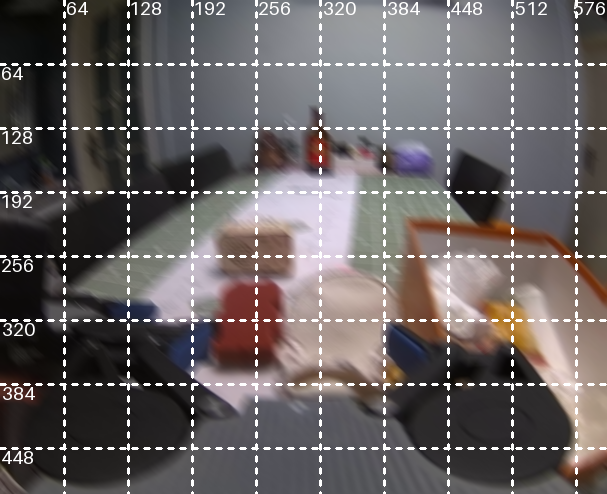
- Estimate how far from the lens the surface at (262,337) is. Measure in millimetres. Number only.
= 271
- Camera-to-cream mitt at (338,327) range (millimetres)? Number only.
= 290
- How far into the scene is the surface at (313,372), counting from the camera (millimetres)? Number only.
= 246
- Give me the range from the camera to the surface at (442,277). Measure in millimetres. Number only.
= 298
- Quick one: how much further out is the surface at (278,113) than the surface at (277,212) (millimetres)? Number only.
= 420
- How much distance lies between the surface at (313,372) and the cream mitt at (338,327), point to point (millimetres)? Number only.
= 61
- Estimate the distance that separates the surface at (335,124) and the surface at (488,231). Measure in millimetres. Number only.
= 946
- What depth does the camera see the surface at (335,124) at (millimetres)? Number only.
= 1081
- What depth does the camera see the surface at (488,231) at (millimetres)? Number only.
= 289
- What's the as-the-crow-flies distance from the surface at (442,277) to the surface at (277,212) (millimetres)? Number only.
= 461
